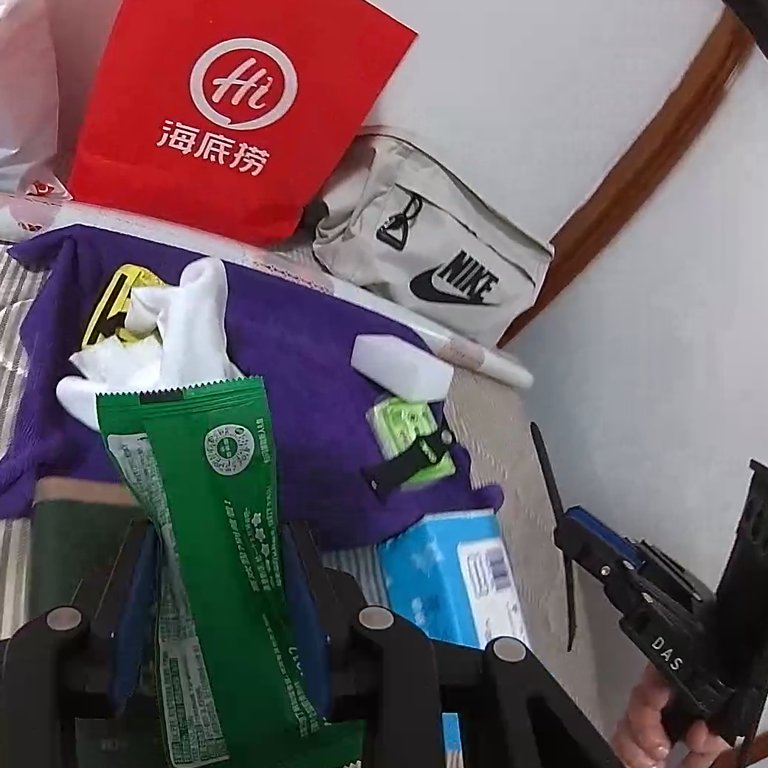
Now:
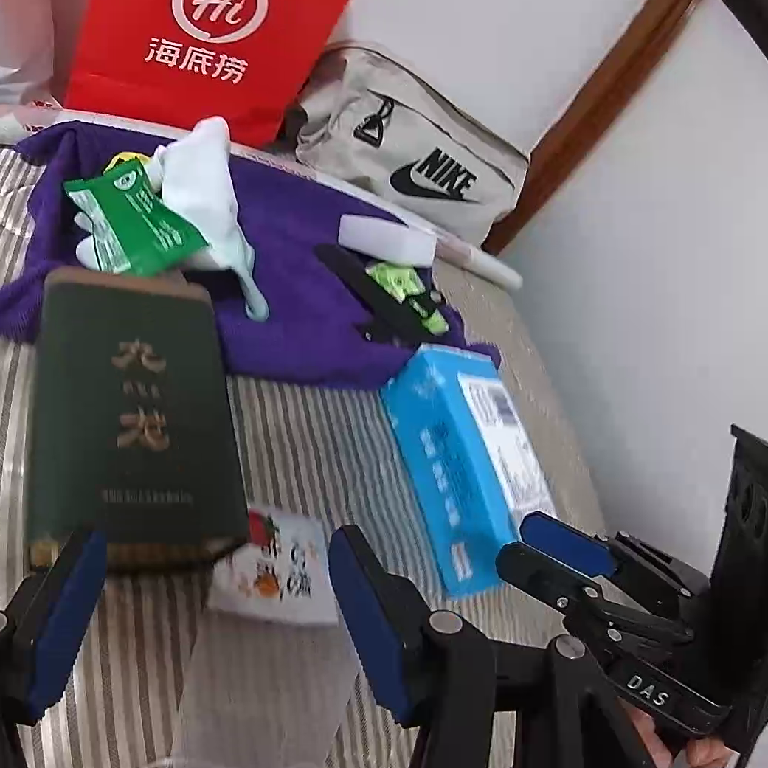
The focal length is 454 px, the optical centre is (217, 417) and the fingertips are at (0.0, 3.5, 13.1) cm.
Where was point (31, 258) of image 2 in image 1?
[23, 417]
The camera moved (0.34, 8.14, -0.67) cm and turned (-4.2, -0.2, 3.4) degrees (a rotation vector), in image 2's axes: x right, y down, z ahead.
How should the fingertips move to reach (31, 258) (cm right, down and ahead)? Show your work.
Match in image 1: (23, 417)
Lens distortion: too large to triangulate
Estimated depth ≈ 21.0 cm
Right of the camera ≈ -9.6 cm
Down from the camera ≈ -8.2 cm
Offset = (right, down, depth) - fingertips = (-9.6, -8.2, 21.0) - (0.0, 3.5, 13.1) = (-9.6, -11.7, 7.9) cm
Between the fingers? no
